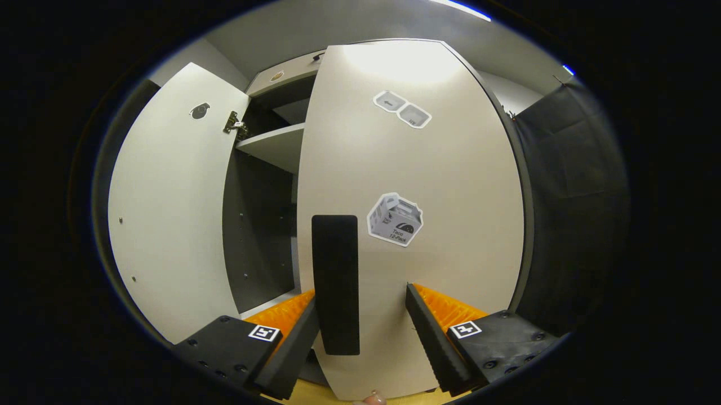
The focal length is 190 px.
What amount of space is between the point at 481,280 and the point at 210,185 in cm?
43.5

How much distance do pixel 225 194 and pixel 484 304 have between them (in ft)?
1.498

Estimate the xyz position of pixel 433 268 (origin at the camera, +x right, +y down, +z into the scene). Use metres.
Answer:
(0.059, 0.057, 0.133)

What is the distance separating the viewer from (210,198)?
251 mm

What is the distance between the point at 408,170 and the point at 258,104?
1.497 ft

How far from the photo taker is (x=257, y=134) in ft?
1.197

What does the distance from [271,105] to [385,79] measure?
0.370 metres

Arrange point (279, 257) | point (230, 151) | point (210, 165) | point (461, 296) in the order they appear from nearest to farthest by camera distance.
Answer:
point (461, 296) → point (210, 165) → point (230, 151) → point (279, 257)

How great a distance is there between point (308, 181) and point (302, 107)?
16.11 inches

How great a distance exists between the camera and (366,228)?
14.0 cm

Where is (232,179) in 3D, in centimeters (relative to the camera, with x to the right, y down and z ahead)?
(-27.6, -6.8, 31.0)

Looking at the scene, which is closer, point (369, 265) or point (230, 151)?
point (369, 265)

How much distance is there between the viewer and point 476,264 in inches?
5.12

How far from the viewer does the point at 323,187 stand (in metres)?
0.146

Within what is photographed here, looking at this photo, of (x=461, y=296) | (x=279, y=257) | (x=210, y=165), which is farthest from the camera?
(x=279, y=257)

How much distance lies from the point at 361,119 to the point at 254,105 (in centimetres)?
38.3

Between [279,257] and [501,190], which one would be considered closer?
[501,190]

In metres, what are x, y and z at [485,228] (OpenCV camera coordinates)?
(0.111, 0.022, 0.133)

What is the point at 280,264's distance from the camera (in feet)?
1.513

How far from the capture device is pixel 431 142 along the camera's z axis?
0.475 ft

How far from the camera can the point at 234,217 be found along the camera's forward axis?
1.038ft

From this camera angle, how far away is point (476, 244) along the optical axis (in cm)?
13.2
